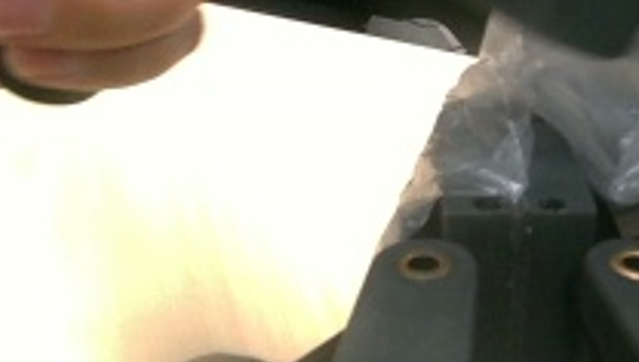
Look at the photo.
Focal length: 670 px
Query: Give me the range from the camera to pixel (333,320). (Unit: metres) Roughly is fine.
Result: 0.32 m.
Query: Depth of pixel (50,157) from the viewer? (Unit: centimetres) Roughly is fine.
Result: 33 cm.
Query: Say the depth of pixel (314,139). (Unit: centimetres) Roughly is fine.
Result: 42 cm.
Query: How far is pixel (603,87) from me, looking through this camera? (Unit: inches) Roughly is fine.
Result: 4 in.
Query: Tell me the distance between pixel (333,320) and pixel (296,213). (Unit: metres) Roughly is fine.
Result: 0.07 m.
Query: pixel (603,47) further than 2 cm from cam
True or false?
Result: True.
